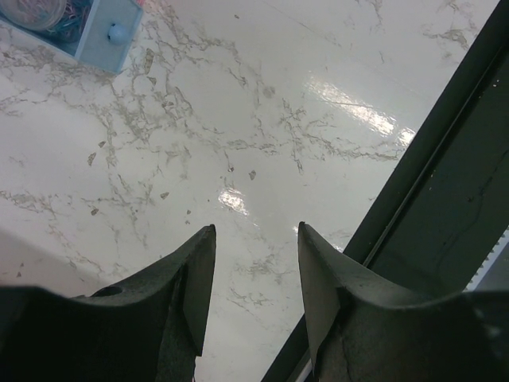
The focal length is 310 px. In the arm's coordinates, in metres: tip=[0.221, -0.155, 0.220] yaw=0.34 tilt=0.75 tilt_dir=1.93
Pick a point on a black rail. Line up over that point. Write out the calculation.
Black rail: pixel (445, 200)
Spot straight below the gripper: (262, 184)
Gap right in the picture ≈ 0.213 m
Gap up in the picture ≈ -0.020 m
Picture right, in the arm's axes = (cos(yaw), sin(yaw)) = (cos(0.34), sin(0.34)) = (0.943, 0.333)
Picture up, in the arm's axes = (-sin(yaw), cos(yaw)) = (-0.333, 0.943)
Move = gap right × picture right + gap up × picture up = 0.213 × (0.943, 0.333) + (-0.020) × (-0.333, 0.943) = (0.208, 0.052) m
Goal = tip + move = (0.221, -0.155) + (0.208, 0.052) = (0.429, -0.103) m
Length of the move = √(0.208² + 0.052²) = 0.214 m
Lined up before moving (within 0.02 m)? 0.214 ≥ 0.02, so no
